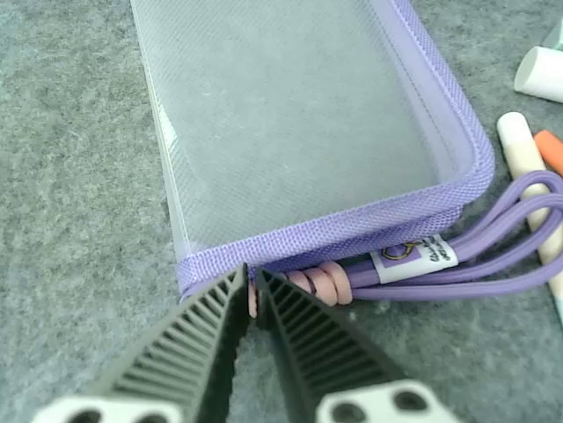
Q1. Please compute the straight-line distance between the spot at (347, 252) and the spot at (419, 61). I need it in centimetres. Answer in JSON.
A1. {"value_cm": 9.9}

Q2. Depth of the spot at (46, 204) from the viewer (centimetres)? Answer in JSON.
A2. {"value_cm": 17.3}

Q3. Please tell me the depth of the spot at (171, 32) as seen from the camera. I need it in centimetres. Answer in JSON.
A3. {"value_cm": 20.5}

Q4. What's the depth of the spot at (477, 39) in this frame (centimetres)? Answer in JSON.
A4. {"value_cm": 19.9}

Q5. please estimate depth for the spot at (499, 113)
I need it in centimetres. Answer in JSON.
A5. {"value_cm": 18.5}

Q6. depth of the spot at (276, 49)
I need it in centimetres. Answer in JSON.
A6. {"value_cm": 19.9}

Q7. closest to cam between the spot at (347, 252) and the spot at (419, 61)? Answer in JSON.
A7. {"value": "spot at (347, 252)"}

Q8. Kindly provide the distance between the spot at (171, 32) and the spot at (276, 49). I need it in centimetres. Answer in JSON.
A8. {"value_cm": 5.6}

